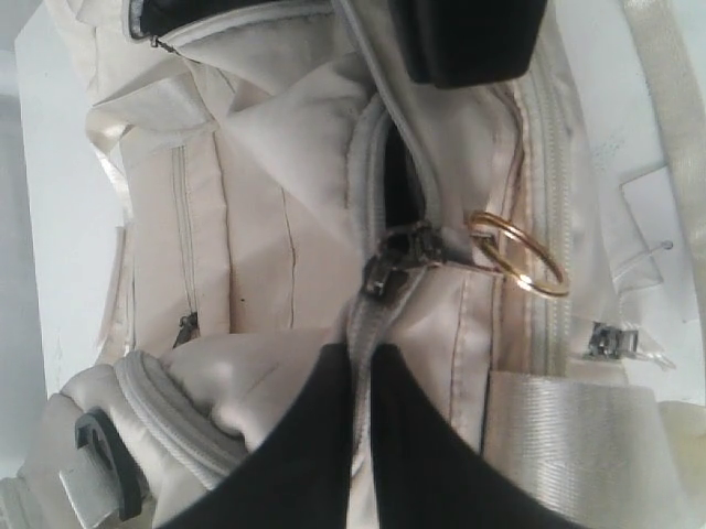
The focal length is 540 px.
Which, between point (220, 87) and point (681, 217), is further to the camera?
point (220, 87)

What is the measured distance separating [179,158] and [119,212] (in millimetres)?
145

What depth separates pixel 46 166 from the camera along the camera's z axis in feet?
2.185

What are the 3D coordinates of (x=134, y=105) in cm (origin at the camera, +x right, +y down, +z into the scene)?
(-16.6, -10.3, 42.0)

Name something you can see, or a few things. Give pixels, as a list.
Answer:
- gold ring (547, 278)
- grey slider (386, 259)

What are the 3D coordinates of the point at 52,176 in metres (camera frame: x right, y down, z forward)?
(-0.352, -0.075, 0.650)

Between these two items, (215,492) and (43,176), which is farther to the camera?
(43,176)

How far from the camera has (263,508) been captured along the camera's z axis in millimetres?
62

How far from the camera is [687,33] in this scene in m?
0.244

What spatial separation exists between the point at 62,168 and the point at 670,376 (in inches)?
24.87

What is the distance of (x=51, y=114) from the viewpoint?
66.8cm

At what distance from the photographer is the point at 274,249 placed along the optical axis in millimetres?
351

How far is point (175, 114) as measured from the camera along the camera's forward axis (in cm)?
41.5

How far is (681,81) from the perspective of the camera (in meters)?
0.246

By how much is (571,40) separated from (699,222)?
10.8 cm

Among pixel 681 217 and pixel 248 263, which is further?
pixel 248 263

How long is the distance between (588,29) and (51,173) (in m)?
0.609

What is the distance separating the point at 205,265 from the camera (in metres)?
0.380
